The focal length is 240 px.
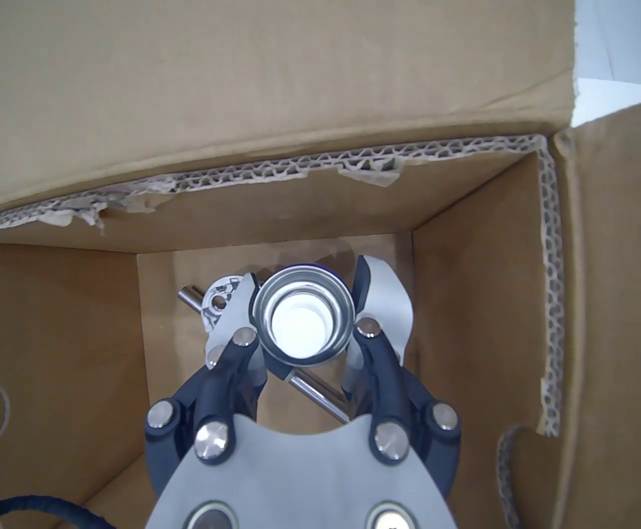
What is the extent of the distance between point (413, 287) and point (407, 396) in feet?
0.522

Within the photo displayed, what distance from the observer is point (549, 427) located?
0.071m

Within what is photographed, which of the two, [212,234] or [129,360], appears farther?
[129,360]

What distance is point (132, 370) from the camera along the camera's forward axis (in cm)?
24.9

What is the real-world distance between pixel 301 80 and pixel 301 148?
0.68 inches

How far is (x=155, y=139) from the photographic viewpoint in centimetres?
7.1

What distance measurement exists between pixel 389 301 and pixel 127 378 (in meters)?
0.284

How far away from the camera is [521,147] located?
6.7 centimetres

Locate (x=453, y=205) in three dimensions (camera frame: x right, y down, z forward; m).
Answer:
(0.074, -0.032, 0.127)

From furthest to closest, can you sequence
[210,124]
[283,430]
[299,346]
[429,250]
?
1. [283,430]
2. [429,250]
3. [299,346]
4. [210,124]

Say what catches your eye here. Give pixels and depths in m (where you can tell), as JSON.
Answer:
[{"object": "can", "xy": [300, 326], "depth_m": 0.095}, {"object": "silver fitting", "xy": [221, 300]}, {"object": "chrome rod", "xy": [321, 395], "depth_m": 0.220}]

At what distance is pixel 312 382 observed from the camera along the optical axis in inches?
8.84

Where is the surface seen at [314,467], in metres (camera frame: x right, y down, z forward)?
(0.000, 0.045, 0.054)

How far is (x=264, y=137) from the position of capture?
0.067 meters

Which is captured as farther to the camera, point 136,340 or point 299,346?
point 136,340

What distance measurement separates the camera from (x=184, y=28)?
62 mm

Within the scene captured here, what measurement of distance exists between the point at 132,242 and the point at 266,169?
166 millimetres

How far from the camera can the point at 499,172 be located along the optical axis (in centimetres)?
8.3
